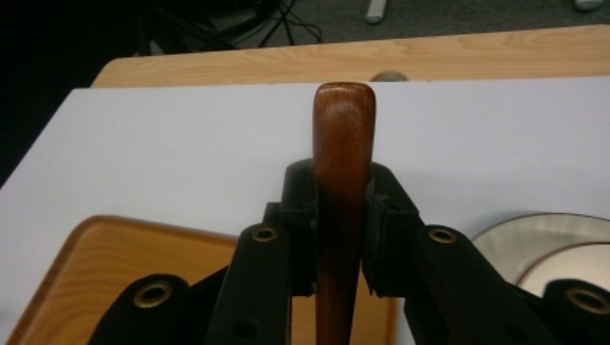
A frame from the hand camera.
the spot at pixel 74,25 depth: 1134 millimeters
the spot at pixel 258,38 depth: 1593 millimeters
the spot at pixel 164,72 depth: 549 millimeters
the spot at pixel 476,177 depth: 291 millimeters
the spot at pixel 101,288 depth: 337 millimeters
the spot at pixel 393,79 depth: 403 millimeters
